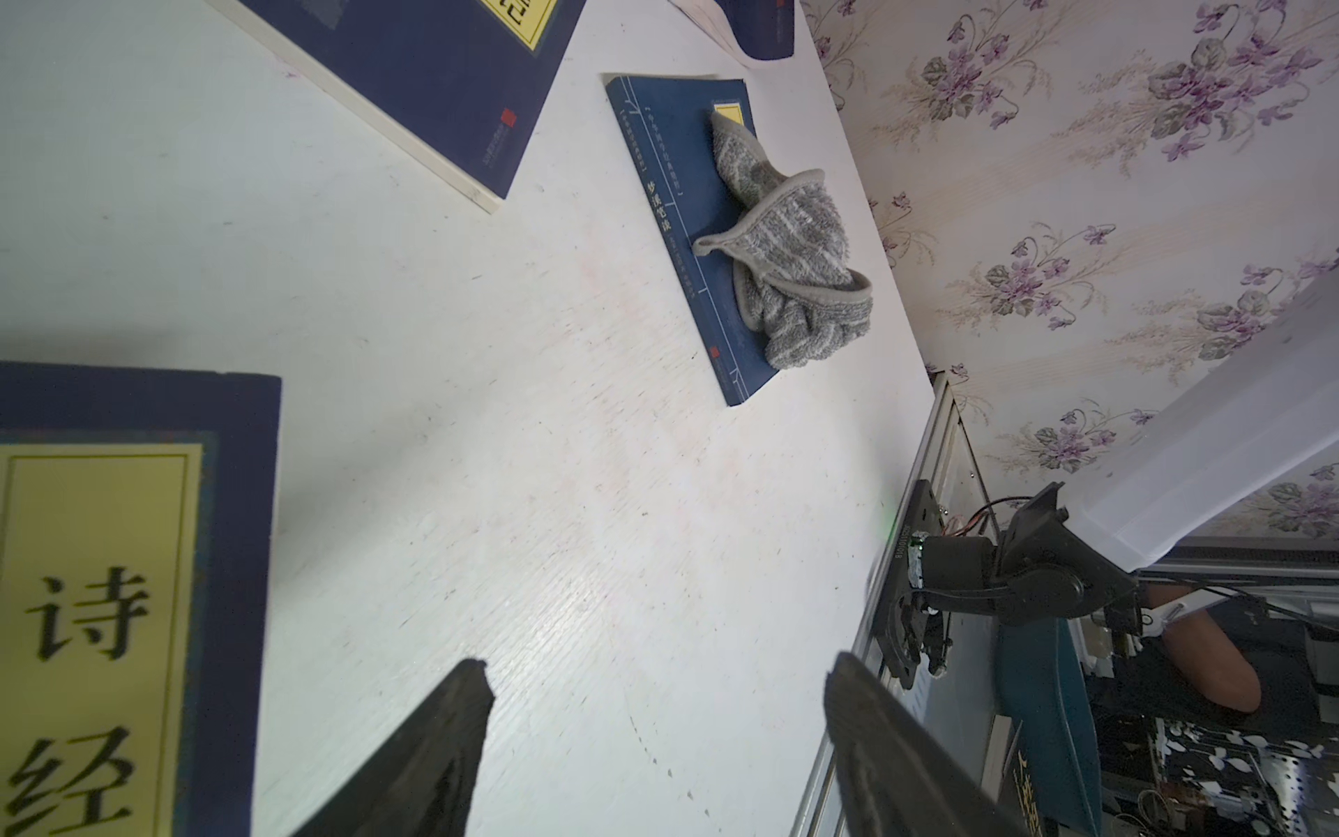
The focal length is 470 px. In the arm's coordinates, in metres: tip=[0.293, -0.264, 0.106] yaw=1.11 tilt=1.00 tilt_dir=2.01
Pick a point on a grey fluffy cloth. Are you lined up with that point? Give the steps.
Grey fluffy cloth: pixel (806, 300)
Going straight down, the gripper lands at: (463, 620)
Gap right in the image ≈ 0.177 m
Gap up in the image ≈ 0.161 m
Image right, in the arm's axes = (cos(yaw), sin(yaw)) = (cos(1.11), sin(1.11)) = (0.445, 0.896)
Image up, in the arm's axes = (-sin(yaw), cos(yaw)) = (-0.896, 0.445)
Move = gap right * image right + gap up * image up = 0.177 * (0.445, 0.896) + 0.161 * (-0.896, 0.445) = (-0.065, 0.230) m
New position = tip + move = (0.293, -0.264) + (-0.065, 0.230) = (0.228, -0.034) m
Length of the move = sqrt((-0.065)^2 + 0.230^2) = 0.239 m
Lined up (within 0.02 m)? 0.239 >= 0.02, so no
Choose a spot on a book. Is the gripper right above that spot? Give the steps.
Book: pixel (443, 71)
Going straight down, the gripper lands at: (463, 620)
Gap right in the image ≈ -0.031 m
Gap up in the image ≈ 0.200 m
Image right, in the arm's axes = (cos(yaw), sin(yaw)) = (cos(1.11), sin(1.11)) = (0.445, 0.896)
Image up, in the arm's axes = (-sin(yaw), cos(yaw)) = (-0.896, 0.445)
Move = gap right * image right + gap up * image up = -0.031 * (0.445, 0.896) + 0.200 * (-0.896, 0.445) = (-0.193, 0.061) m
New position = tip + move = (0.293, -0.264) + (-0.193, 0.061) = (0.100, -0.203) m
Length of the move = sqrt((-0.193)^2 + 0.061^2) = 0.202 m
Lined up (within 0.02 m)? 0.202 >= 0.02, so no
